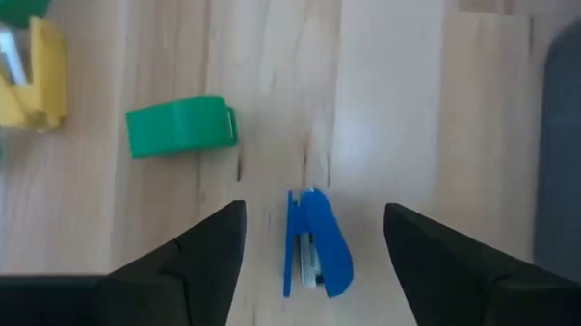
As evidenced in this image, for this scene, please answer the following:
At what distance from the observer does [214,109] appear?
10.7 centimetres

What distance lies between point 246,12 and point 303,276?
11.0cm

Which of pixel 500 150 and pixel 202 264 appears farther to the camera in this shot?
pixel 500 150

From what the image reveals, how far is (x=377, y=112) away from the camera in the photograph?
5.14 inches

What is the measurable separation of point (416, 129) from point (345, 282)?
0.07m

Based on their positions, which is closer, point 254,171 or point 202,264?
point 202,264

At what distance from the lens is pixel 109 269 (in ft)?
0.41

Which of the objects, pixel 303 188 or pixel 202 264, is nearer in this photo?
pixel 202 264

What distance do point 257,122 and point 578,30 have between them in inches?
5.32

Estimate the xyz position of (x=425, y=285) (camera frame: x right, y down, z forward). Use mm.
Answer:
(34, 31, 80)

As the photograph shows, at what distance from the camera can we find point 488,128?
0.436ft

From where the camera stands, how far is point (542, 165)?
0.430ft

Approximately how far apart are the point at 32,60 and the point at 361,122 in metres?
0.13

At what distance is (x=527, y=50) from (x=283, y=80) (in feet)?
0.34

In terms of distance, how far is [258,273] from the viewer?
12.8 centimetres

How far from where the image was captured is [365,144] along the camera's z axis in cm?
13.0

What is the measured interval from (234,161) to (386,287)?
0.08 meters

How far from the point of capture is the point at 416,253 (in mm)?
84

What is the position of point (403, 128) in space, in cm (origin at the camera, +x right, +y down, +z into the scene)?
(4.7, -1.4, 13.1)

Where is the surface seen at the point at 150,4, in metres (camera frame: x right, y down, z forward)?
(-0.057, -0.065, 0.126)

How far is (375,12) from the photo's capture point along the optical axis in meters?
0.13
